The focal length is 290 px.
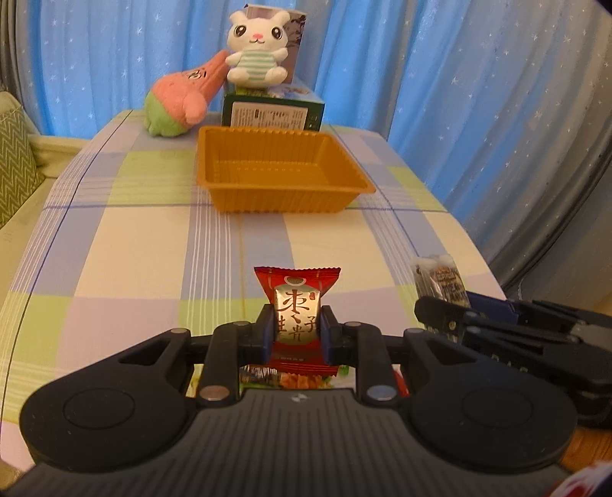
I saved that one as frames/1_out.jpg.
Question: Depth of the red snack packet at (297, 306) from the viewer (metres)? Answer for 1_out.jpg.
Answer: 0.144 m

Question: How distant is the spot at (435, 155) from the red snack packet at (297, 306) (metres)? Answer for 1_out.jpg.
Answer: 0.959 m

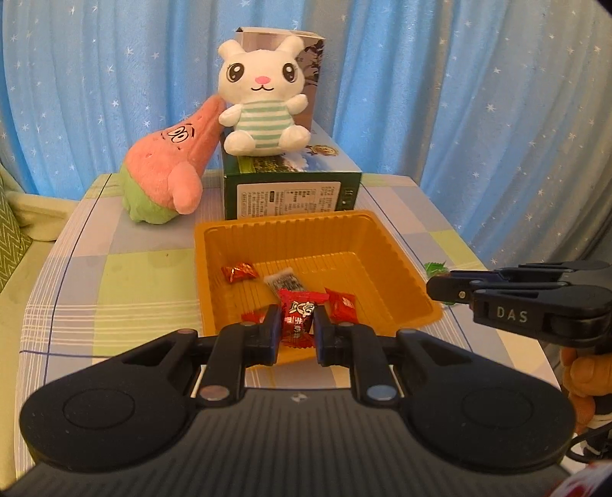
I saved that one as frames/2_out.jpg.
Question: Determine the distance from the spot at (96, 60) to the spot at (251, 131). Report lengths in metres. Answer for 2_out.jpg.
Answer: 0.647 m

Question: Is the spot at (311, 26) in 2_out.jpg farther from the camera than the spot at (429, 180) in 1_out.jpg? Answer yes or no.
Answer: no

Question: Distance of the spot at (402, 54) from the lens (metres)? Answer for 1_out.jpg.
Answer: 0.645 m

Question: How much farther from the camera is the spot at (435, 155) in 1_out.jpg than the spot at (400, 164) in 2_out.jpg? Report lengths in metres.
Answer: 0.164 m

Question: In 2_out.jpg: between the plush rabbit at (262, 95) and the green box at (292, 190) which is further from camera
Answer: the green box

